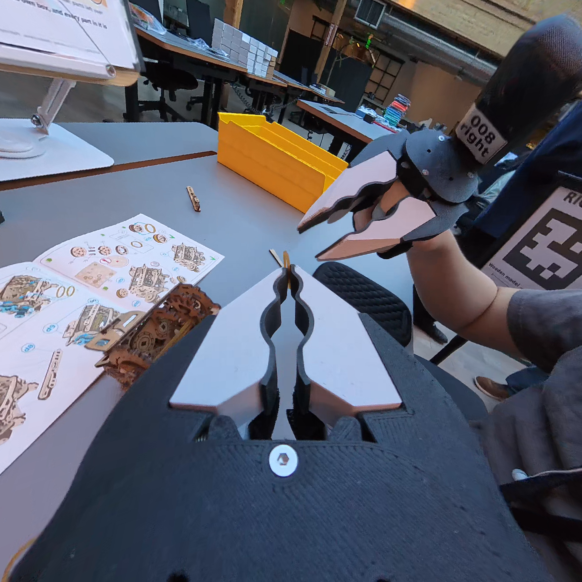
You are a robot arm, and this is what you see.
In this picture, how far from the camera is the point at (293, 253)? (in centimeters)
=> 45.3 centimeters
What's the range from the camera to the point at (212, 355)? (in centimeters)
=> 7.9 centimeters
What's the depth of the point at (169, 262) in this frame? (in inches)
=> 12.6 inches
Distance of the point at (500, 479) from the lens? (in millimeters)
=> 251 millimeters
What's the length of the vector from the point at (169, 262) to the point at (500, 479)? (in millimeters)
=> 445 millimeters
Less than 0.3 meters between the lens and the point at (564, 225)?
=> No
